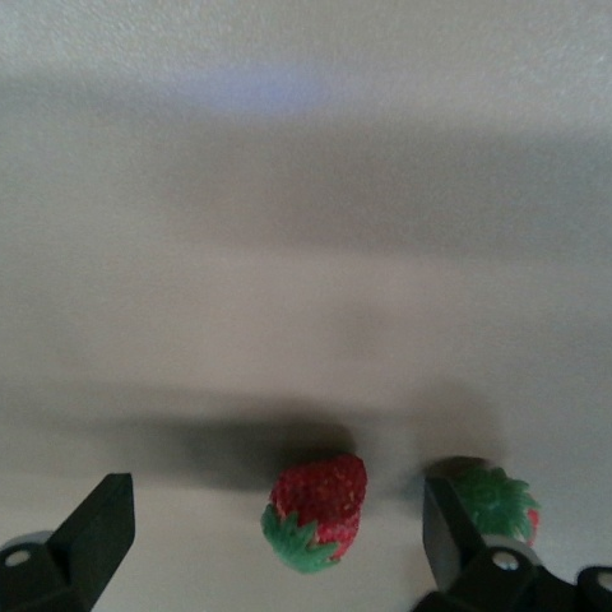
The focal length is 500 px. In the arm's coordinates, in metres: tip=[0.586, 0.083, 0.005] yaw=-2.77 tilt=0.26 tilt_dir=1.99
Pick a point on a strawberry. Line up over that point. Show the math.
Strawberry: pixel (310, 519)
Spot straight below the gripper: (283, 487)
Error right in the image ≈ 0.009 m
Error up in the image ≈ 0.000 m
Image right, in the arm's axes = (cos(yaw), sin(yaw)) = (cos(-2.77), sin(-2.77)) = (-0.932, -0.363)
Image up, in the arm's axes = (-sin(yaw), cos(yaw)) = (0.363, -0.932)
Move = error right × image right + error up × image up = 0.009 × (-0.932, -0.363) + 0.000 × (0.363, -0.932) = (-0.008, -0.003) m
Target = tip + move = (0.586, 0.083) + (-0.008, -0.003) = (0.578, 0.080) m
Distance to move = √((-0.008)² + (-0.003)²) = 0.009 m
Lined up before the move (within 0.02 m)? 0.009 < 0.02, so yes
